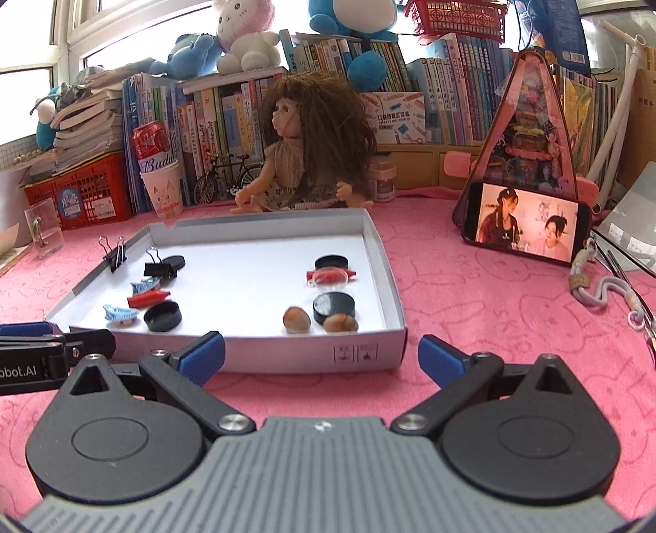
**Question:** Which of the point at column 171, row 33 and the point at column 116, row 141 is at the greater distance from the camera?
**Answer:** My answer is the point at column 171, row 33.

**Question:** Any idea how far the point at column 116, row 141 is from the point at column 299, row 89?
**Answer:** My estimate is 0.406 m.

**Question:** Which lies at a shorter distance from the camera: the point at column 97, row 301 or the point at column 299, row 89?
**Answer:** The point at column 97, row 301.

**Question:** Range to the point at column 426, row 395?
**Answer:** Roughly 0.167 m from the viewpoint.

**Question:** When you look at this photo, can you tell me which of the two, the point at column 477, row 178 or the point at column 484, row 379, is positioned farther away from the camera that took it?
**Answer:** the point at column 477, row 178

